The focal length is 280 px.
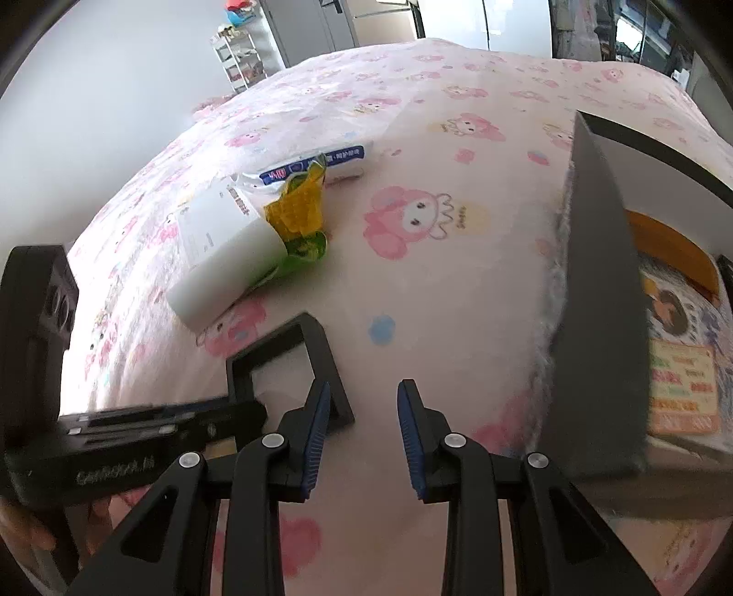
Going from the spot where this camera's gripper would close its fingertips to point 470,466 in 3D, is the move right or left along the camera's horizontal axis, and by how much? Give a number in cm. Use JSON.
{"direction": "right", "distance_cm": 2.8}

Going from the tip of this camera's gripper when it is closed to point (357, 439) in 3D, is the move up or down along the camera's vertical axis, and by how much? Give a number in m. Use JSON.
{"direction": "down", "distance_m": 0.027}

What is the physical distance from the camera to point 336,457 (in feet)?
0.43

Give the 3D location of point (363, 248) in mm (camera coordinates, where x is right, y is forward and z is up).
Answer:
(0, 187, 44)

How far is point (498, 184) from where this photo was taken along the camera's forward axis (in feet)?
0.63

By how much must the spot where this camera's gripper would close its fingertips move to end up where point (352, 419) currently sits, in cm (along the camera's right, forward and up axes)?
(-0.6, 0.7, -1.7)

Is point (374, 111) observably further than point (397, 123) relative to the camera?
Yes

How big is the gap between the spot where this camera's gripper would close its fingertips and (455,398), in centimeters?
4.6

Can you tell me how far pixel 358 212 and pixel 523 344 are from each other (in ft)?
0.48

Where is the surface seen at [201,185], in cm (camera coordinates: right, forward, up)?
(-19.5, 27.6, 15.5)

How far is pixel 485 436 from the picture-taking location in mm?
121

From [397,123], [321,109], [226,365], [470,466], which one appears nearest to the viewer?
[470,466]

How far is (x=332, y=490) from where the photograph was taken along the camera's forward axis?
122mm

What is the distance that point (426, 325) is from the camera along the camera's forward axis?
0.15 m

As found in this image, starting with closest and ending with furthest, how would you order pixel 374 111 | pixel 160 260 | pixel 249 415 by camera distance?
pixel 249 415 → pixel 160 260 → pixel 374 111

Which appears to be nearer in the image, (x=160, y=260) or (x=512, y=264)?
(x=512, y=264)

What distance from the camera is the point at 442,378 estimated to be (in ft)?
0.45

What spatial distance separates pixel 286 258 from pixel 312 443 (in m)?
0.14

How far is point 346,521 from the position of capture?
11.3 centimetres

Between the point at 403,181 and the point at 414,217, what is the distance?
0.04m

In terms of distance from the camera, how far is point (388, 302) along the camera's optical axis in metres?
0.16

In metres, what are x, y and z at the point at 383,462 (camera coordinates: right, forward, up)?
(0.010, 0.124, -0.073)

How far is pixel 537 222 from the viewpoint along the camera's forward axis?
172mm

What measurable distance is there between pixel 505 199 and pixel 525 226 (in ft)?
0.10

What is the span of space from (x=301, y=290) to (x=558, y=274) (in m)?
0.17

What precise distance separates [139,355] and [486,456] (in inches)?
9.95
